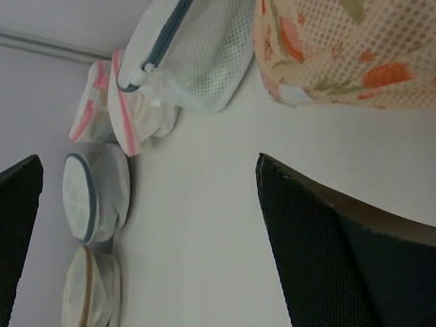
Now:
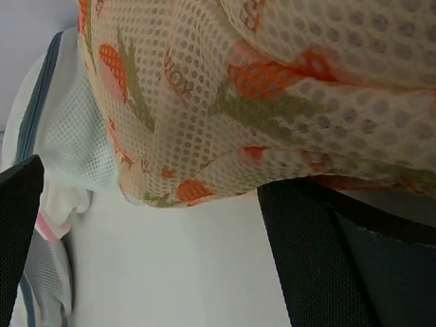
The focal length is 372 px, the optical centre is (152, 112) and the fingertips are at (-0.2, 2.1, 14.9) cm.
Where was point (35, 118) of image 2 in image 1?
[176, 24]
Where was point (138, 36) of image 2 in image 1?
out of view
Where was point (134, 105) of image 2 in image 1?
out of view
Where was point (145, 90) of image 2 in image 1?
out of view
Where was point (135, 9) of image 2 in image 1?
out of view
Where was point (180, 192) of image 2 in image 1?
[369, 77]
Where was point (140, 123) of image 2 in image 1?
[345, 15]
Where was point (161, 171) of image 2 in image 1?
[360, 54]
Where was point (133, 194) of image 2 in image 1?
[300, 85]
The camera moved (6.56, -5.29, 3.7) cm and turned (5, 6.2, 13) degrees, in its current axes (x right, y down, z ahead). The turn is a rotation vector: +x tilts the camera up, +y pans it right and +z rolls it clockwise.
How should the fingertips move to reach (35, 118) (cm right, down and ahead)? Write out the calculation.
Match in image 1: (176, 24)
Lens distortion: small
Corrected for the turn = (176, 24) rotated by (-5, -6.2, -13) degrees = (119, 59)
Parallax in x = 119 - 35 = 84 px
Pixels from centre = 119 - 152 = -33 px
Depth = (focal length * move right - pixels from centre * move ahead) / parallax = (372 * 6.56 - (-33) * 3.7) / 84 = (2440.32 - (-122.1)) / 84 = 2562.42 / 84 = 30.5 cm
Right of the camera = (x - centre x) * depth / focal length = (35 - 152) * 30.5 / 372 = -9.6 cm
Down from the camera = (y - centre y) * depth / focal length = (118 - 112) * 30.5 / 372 = 0.5 cm
Offset = (right, down, depth) - fingertips = (-9.6, 0.5, 30.5) - (-0.2, 2.1, 14.9) = (-9.4, -1.6, 15.6) cm
If I closed now, would that point be between the fingertips? no
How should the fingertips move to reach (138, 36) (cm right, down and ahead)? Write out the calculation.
Match in image 1: out of view, so can't triangulate
Depth by eye ~ 13.4 cm
Right of the camera = (x - centre x) * depth / focal length = (138 - 152) * 13.4 / 372 = -0.5 cm
Down from the camera = (y - centre y) * depth / focal length = (36 - 112) * 13.4 / 372 = -2.7 cm
Offset = (right, down, depth) - fingertips = (-0.5, -2.7, 13.4) - (-0.2, 2.1, 14.9) = (-0.3, -4.8, -1.5) cm
If I closed now, would that point be between the fingertips? no
